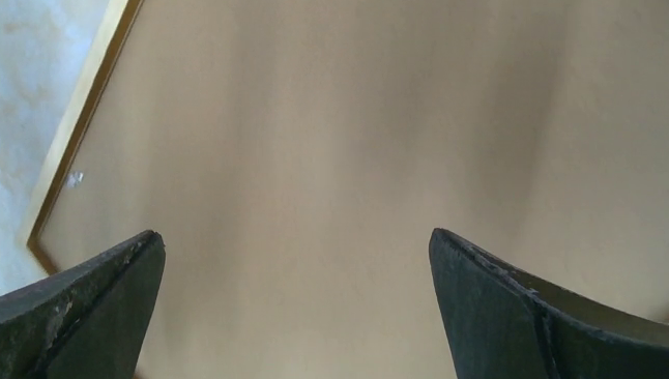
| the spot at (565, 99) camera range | 19.3 centimetres |
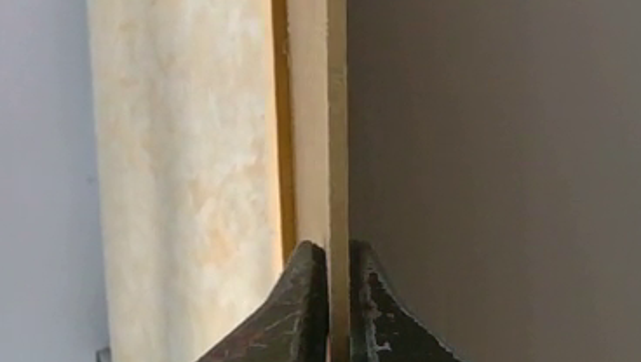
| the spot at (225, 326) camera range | 54.3 centimetres |
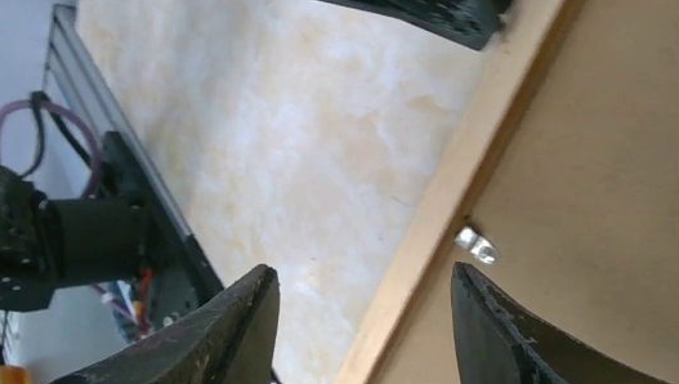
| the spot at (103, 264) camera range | 39.4 centimetres |
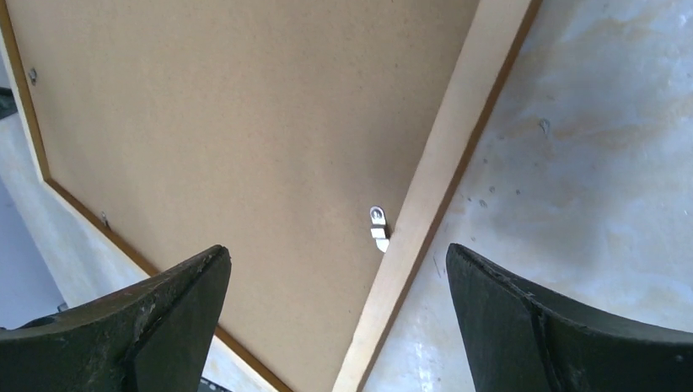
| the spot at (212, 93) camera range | 22.9 centimetres |
